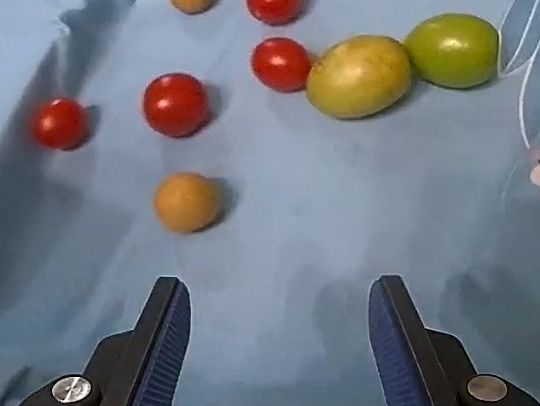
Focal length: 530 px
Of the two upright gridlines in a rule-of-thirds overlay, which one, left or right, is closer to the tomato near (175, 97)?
left
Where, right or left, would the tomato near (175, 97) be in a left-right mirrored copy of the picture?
right
